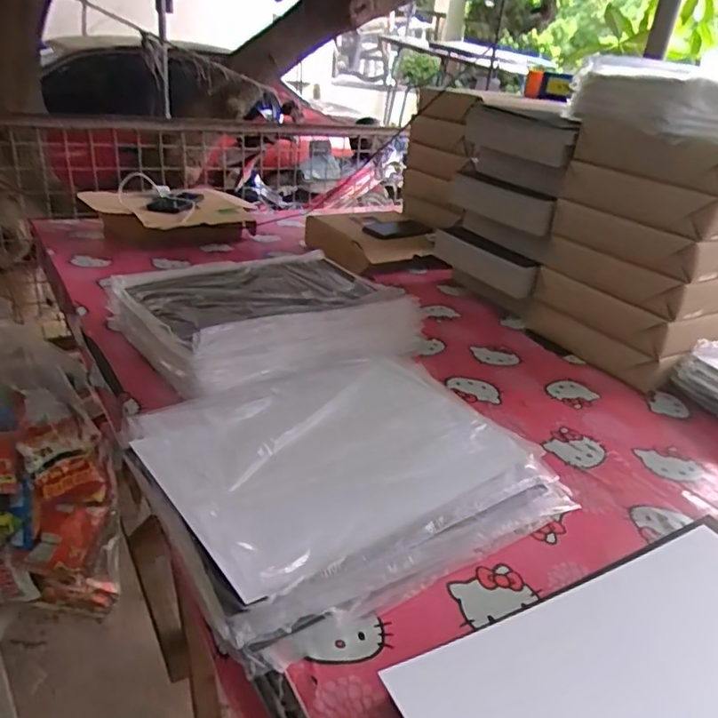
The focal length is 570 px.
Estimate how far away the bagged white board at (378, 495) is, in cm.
63.4
